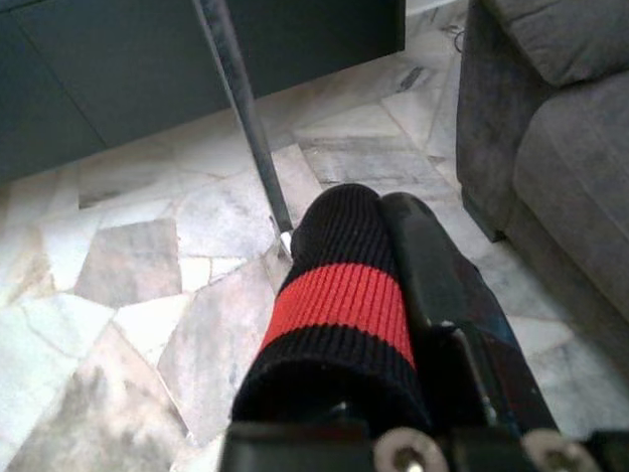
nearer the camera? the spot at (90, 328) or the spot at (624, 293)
the spot at (624, 293)

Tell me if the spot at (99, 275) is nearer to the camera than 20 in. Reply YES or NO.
NO

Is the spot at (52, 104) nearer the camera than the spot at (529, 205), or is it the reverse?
the spot at (529, 205)

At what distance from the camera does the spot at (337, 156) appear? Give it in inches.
approximately 43.7 in

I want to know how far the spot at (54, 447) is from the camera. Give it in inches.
approximately 30.7 in

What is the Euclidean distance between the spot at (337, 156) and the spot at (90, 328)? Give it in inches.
approximately 29.2 in

